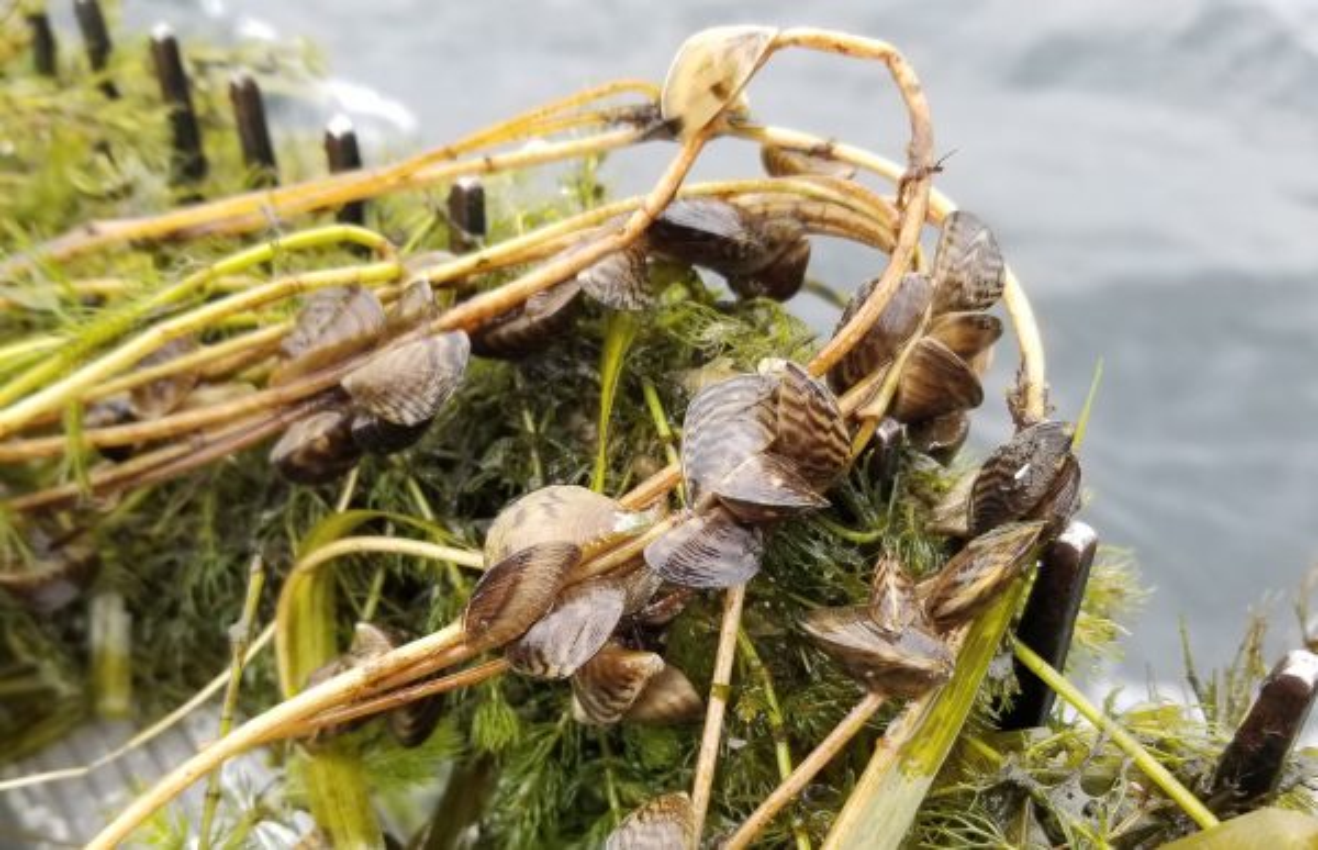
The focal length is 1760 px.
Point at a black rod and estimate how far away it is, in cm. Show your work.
Location: (1051, 620)
Endpoints: (1020, 728), (1079, 523)
Size in the image = √((1079 - 1020)² + (728 - 523)²) = 213 px
Actual size ≈ 3.1 cm
Depth = focal length · actual size / size in the image = 1760 · 3.1 / 213 = 25.6 cm
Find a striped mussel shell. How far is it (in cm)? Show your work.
Location: (561, 521)
Endpoints: (486, 532), (651, 515)
Size in the image = √((651 - 486)² + (532 - 515)²) = 166 px
Actual size ≈ 2.4 cm
Depth = focal length · actual size / size in the image = 1760 · 2.4 / 166 = 25.4 cm
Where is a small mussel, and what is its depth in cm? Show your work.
Location: (881, 649)
Endpoints: (802, 620), (950, 673)
Size in the image = √((950 - 802)² + (673 - 620)²) = 157 px
Actual size ≈ 2.2 cm
Depth = focal length · actual size / size in the image = 1760 · 2.2 / 157 = 24.7 cm
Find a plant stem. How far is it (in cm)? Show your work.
Location: (717, 706)
Endpoints: (697, 842), (739, 585)
Size in the image = √((739 - 697)² + (842 - 585)²) = 260 px
Actual size ≈ 3.8 cm
Depth = focal length · actual size / size in the image = 1760 · 3.8 / 260 = 25.7 cm
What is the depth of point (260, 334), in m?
0.325
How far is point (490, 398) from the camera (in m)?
0.327
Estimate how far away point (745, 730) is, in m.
0.273
